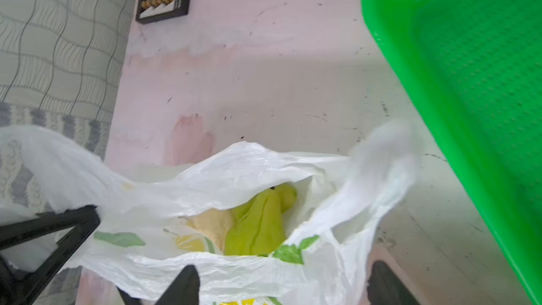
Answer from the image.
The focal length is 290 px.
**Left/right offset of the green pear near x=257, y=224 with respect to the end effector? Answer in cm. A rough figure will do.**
3 left

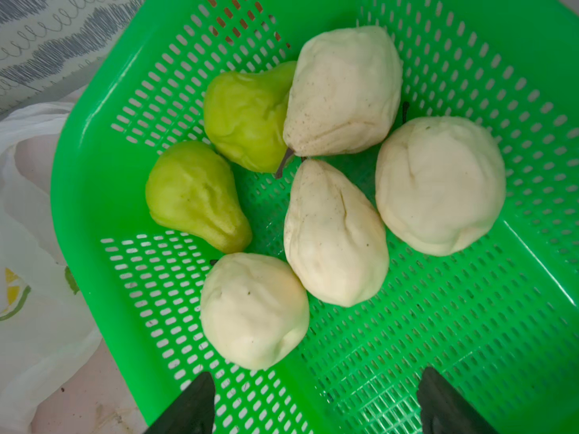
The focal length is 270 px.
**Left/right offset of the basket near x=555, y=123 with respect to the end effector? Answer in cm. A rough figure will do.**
11 right

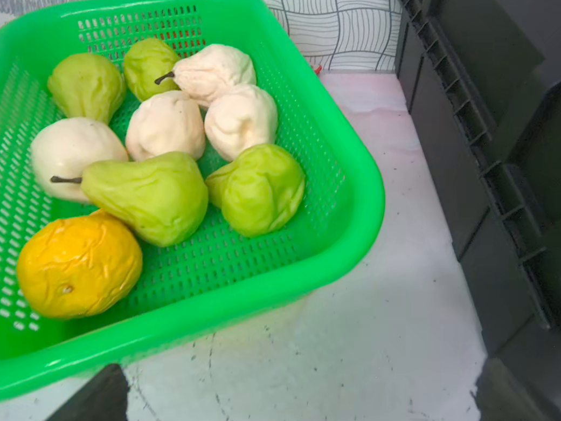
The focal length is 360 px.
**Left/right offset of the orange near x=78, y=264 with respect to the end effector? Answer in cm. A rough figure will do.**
14 left

